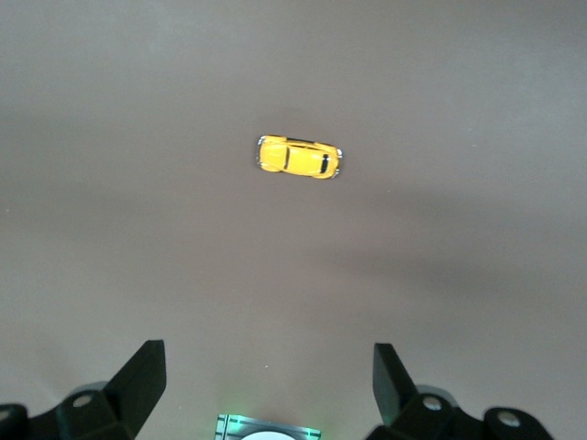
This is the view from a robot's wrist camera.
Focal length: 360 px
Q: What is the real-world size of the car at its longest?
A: I make the car about 4.4in.
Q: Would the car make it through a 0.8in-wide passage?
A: No.
